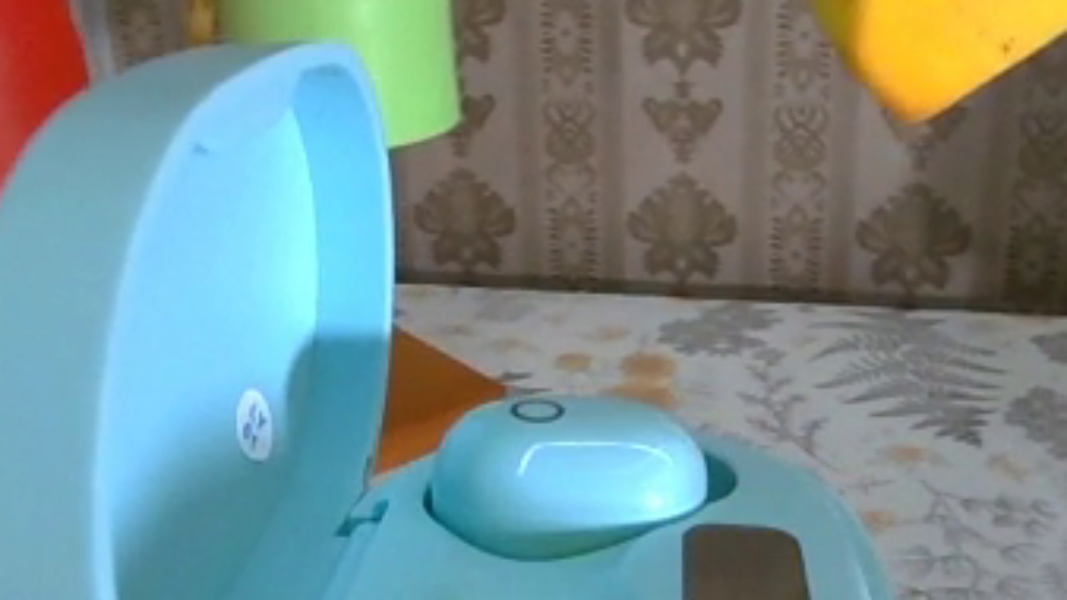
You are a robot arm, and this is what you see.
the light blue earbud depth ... 9 cm.
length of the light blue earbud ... 2 cm.
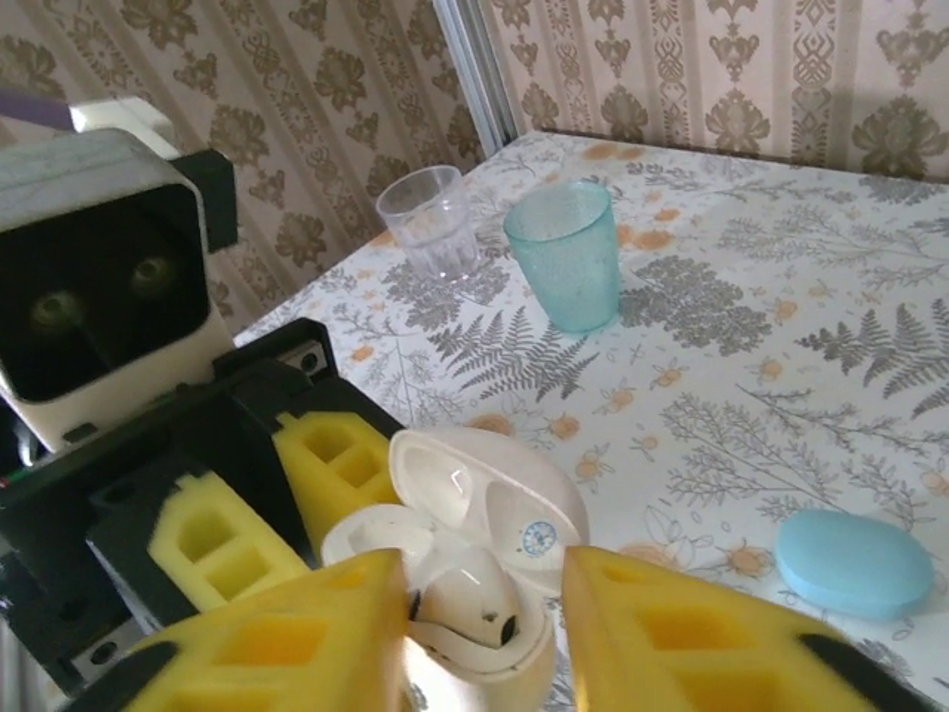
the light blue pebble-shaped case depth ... 25 cm.
